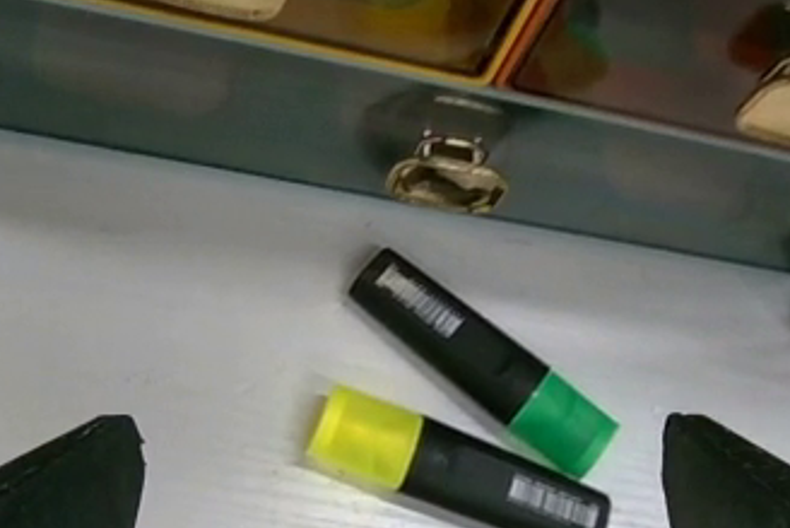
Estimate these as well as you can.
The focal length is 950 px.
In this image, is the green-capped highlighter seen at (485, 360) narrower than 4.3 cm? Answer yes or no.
yes
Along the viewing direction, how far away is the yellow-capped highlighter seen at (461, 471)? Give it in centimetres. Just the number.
31.1
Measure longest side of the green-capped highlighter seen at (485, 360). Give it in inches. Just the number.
4.2
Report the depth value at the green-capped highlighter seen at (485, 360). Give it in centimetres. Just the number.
32.8
